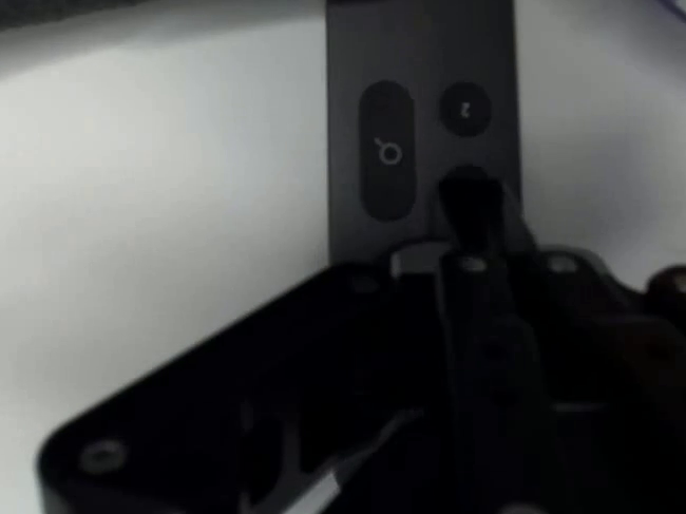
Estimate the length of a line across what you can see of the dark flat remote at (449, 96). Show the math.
Physical span: about 4.6 cm
Endpoints: (327, 102), (517, 93)
Span in pixels = sqrt((517 - 327)^2 + (102 - 93)^2) = 190 px
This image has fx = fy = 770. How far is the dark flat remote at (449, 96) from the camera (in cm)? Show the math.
Distance = focal length * physical span / span in pixels = 770 * 4.6 / 190 = 18.6 cm
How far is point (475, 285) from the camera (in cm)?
12.1
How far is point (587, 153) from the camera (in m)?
0.191
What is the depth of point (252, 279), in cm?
17.7
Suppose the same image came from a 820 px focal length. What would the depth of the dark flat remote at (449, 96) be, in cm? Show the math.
Distance = focal length * physical span / span in pixels = 820 * 4.6 / 190 = 19.9 cm
